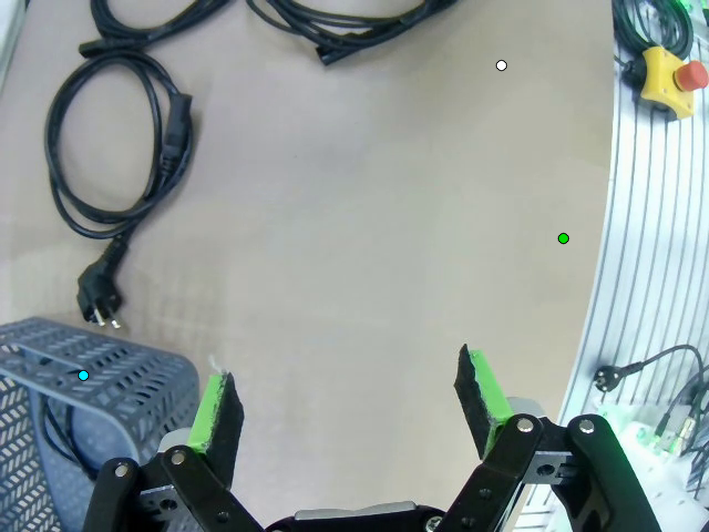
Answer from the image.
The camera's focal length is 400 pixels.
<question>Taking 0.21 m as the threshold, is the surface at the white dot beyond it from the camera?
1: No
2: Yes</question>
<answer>2</answer>
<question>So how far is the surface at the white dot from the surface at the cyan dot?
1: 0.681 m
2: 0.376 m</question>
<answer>2</answer>
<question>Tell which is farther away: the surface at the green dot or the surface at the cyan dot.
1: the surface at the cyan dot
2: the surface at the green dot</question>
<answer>2</answer>
